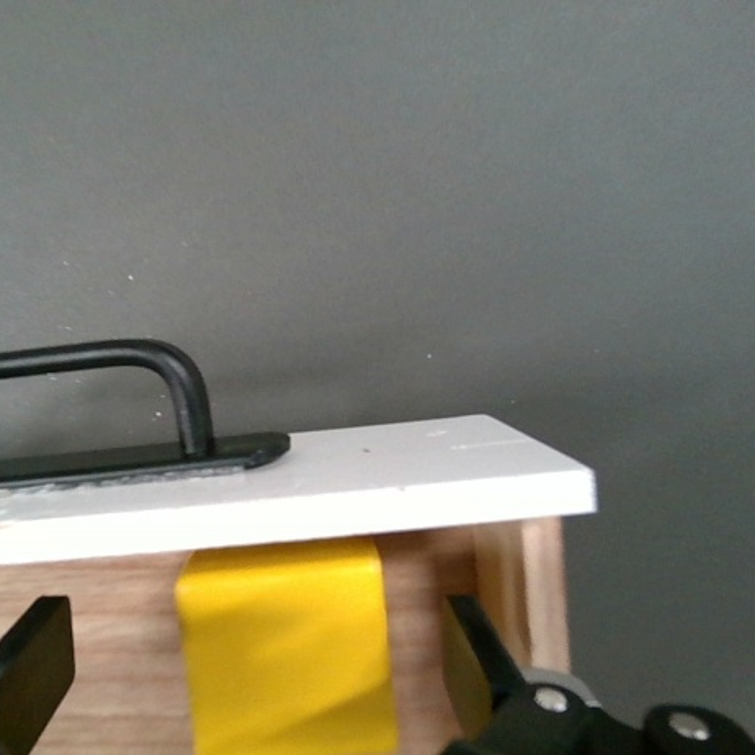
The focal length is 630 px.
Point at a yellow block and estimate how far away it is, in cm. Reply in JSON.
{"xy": [285, 621], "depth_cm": 14.0}
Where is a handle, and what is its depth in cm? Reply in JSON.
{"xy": [154, 355], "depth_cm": 15.5}
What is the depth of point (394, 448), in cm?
15.9
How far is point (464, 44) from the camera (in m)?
0.289
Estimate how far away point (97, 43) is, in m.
0.289
